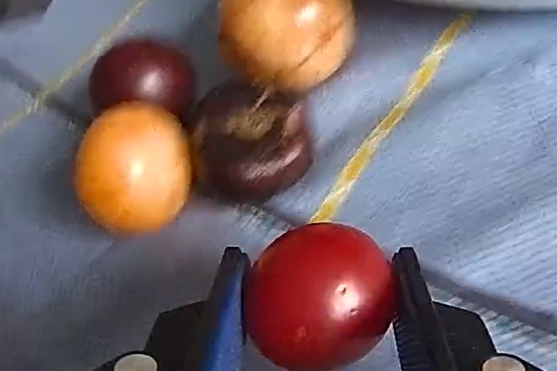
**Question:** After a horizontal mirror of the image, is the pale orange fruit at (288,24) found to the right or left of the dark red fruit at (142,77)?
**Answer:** left

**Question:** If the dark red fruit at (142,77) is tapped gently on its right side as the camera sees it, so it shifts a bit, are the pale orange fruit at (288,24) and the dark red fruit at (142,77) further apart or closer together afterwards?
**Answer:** further apart

